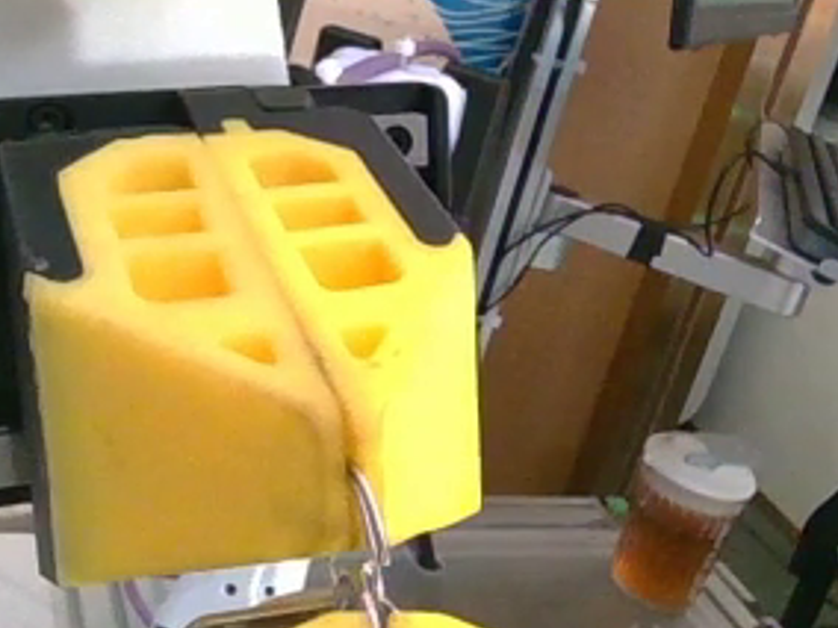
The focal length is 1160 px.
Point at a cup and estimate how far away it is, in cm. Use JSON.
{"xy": [691, 493], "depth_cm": 89.8}
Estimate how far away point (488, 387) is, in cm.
122.2
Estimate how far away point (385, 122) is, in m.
0.20
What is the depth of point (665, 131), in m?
1.16
